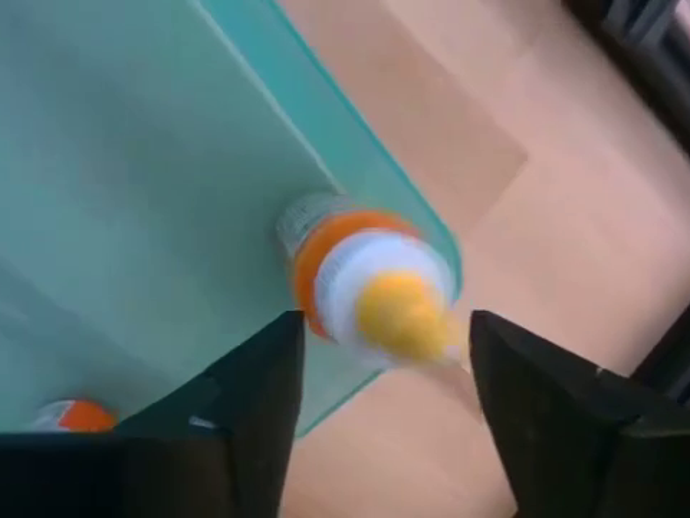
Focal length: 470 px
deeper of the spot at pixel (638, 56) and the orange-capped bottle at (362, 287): spot at pixel (638, 56)
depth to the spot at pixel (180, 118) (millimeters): 174
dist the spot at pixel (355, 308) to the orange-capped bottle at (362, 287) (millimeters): 5
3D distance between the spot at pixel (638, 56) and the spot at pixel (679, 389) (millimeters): 152
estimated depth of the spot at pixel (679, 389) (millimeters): 215
